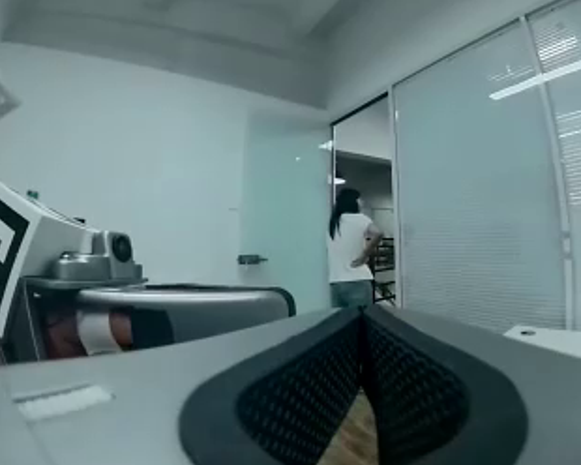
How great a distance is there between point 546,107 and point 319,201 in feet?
7.27

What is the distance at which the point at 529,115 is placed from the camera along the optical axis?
1010 mm

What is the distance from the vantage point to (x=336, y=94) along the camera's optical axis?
2.75m

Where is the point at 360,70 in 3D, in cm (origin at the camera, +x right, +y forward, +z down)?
(62.2, 237.6, -156.1)

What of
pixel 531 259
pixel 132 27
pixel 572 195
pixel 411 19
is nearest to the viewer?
pixel 572 195

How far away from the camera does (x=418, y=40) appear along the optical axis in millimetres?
1690

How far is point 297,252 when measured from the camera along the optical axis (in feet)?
9.32

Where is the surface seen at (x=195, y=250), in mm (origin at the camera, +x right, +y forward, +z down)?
(-819, 2544, 164)

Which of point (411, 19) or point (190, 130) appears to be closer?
point (411, 19)

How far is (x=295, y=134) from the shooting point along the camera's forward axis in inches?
110.34

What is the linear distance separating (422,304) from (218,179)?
6.478 feet

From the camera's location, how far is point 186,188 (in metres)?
2.50

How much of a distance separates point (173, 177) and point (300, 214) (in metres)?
1.22

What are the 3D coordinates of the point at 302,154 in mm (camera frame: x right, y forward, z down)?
(106, 2829, -785)

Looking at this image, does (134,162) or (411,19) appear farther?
(134,162)

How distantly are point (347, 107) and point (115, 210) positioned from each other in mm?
2285

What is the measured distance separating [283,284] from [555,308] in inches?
87.87

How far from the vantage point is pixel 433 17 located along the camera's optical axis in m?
1.52

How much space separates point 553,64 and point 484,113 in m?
0.48

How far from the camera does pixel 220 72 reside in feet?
8.53

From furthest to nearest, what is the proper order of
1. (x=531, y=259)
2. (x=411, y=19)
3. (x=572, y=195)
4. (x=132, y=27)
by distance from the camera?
(x=132, y=27)
(x=411, y=19)
(x=531, y=259)
(x=572, y=195)

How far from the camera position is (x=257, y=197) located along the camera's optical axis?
2700 millimetres

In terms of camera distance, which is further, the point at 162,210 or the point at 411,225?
the point at 162,210
